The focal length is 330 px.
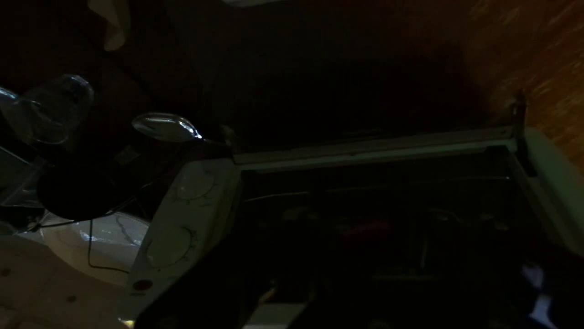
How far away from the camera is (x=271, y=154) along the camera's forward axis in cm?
35.2

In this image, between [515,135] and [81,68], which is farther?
[81,68]

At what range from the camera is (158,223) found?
0.315 meters

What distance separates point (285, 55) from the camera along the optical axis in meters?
0.309

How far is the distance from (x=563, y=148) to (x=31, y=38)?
0.545 m

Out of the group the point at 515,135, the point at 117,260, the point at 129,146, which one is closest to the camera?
the point at 515,135

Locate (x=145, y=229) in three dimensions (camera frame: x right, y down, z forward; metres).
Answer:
(-0.202, 0.087, 0.457)

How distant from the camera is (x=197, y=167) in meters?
0.363

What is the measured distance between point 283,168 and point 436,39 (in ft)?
0.616

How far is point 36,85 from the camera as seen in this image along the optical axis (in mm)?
359

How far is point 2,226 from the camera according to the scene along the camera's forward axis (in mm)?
436

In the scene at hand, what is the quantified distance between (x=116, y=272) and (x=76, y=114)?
0.310 metres

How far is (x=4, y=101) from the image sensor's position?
366 millimetres

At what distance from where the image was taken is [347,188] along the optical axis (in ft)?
1.078

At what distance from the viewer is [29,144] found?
0.402 meters

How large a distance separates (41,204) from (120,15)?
0.270 metres

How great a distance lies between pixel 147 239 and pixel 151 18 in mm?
197

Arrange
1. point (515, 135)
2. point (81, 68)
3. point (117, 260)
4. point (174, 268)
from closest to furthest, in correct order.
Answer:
1. point (174, 268)
2. point (515, 135)
3. point (81, 68)
4. point (117, 260)

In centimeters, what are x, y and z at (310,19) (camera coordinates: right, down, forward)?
(1.4, -12.5, 28.5)

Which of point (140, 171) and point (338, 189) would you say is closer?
point (338, 189)

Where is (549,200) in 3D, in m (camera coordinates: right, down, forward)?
(0.198, 0.027, 0.259)

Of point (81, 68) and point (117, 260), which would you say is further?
point (117, 260)

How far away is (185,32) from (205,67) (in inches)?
1.46
